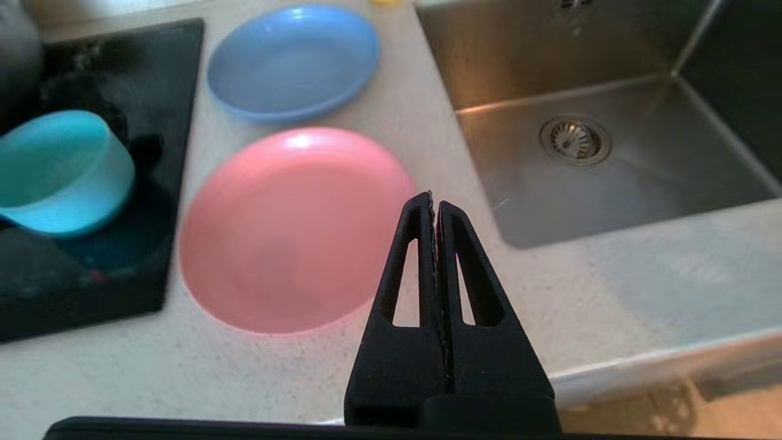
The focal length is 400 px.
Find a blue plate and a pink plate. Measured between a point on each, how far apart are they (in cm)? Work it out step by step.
Blue plate: pixel (294, 62), depth ~ 47.6 cm
Pink plate: pixel (289, 225), depth ~ 34.3 cm
Gap across the image ~ 19.7 cm
Depth gap = 47.6 - 34.3 = 13.3 cm
Total distance = sqrt(gap across the image**2 + depth gap**2) = sqrt(19.7**2 + 13.3**2) = 23.8 cm
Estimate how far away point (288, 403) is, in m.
0.269
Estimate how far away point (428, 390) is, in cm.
7.5
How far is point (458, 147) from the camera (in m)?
0.387
